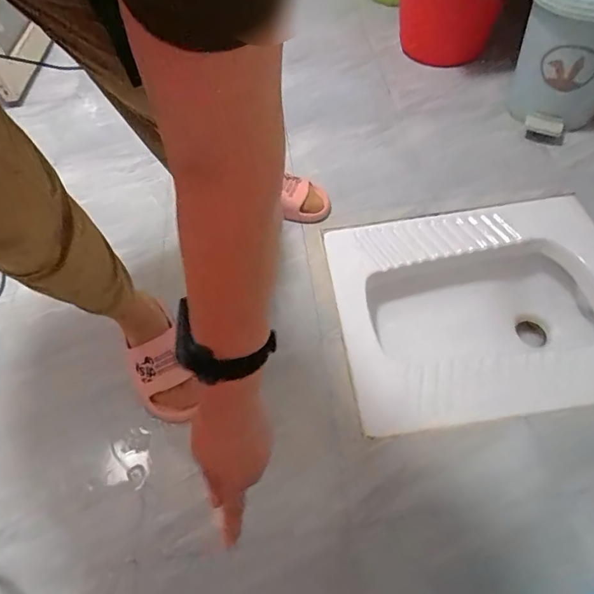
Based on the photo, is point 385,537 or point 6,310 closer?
point 385,537

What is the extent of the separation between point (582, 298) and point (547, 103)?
451 millimetres

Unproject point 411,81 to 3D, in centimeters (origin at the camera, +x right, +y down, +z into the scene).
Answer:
(33.1, -62.1, 122.1)

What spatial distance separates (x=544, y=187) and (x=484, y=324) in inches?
16.32

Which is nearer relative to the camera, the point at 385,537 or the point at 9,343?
the point at 385,537

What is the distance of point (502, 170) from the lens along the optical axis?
1.074 meters

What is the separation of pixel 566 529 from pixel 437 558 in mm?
177

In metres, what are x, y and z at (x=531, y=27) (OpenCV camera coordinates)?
(0.521, -0.601, 0.932)

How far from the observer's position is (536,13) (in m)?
0.890

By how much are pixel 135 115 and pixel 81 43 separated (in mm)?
216

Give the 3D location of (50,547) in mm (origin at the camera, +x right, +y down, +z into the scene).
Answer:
(-342, 347, 639)

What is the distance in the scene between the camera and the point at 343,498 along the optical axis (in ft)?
2.244

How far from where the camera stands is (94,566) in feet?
2.071

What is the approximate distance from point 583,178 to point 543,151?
324 mm

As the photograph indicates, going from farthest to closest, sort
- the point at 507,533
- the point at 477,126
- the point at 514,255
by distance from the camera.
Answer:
the point at 477,126 → the point at 514,255 → the point at 507,533

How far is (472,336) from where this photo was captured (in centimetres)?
76.9

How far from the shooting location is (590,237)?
2.791 ft

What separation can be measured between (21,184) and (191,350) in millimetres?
249

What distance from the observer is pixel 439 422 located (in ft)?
2.347

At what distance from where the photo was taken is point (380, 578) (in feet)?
2.050

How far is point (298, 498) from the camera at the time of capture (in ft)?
2.292

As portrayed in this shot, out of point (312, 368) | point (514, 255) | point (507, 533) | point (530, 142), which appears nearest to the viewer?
point (507, 533)

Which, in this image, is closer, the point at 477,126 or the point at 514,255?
the point at 514,255
